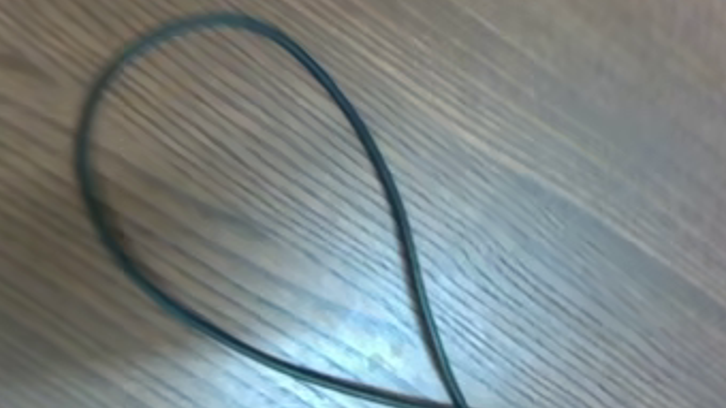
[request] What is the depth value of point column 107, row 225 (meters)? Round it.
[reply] 0.26
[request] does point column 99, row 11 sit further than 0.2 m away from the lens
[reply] Yes
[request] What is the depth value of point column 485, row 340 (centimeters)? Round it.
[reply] 30
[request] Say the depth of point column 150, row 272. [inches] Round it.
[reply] 10
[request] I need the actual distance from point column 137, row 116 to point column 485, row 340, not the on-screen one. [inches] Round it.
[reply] 7
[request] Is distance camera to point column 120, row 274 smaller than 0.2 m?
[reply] No
